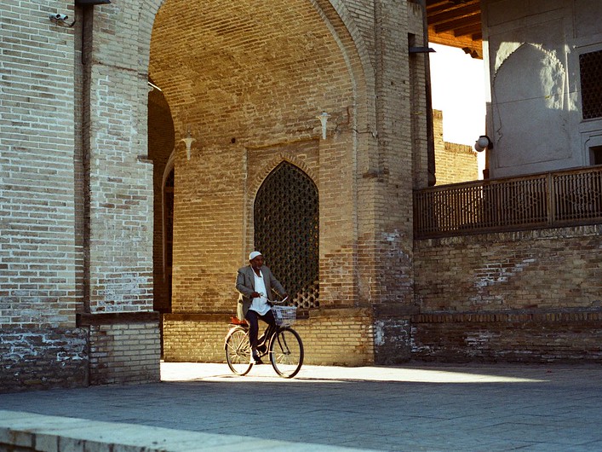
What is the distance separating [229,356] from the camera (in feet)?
41.7

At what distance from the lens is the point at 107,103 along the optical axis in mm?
11154

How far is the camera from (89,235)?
35.7ft

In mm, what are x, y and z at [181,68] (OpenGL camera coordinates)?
(-1942, 2560, -15713)

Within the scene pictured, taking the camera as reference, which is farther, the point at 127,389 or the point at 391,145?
the point at 391,145

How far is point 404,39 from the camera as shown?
605 inches

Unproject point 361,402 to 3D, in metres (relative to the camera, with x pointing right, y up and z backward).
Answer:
(0.54, -1.58, -8.63)

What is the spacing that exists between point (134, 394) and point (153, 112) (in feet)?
37.4

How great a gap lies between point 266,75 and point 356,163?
2.15 meters

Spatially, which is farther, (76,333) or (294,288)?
(294,288)

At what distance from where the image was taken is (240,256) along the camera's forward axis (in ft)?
51.2

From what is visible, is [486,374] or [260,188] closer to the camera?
[486,374]

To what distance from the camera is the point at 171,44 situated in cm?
1531

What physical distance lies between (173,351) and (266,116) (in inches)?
166

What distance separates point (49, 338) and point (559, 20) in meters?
11.5

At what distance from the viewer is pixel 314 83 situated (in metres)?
15.2

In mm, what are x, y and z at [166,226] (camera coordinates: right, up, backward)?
(-2801, -9, -20083)

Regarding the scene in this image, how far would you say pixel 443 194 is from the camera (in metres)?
15.0

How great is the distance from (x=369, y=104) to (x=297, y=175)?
1.72 metres

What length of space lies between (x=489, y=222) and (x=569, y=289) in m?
1.67

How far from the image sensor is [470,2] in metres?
19.1
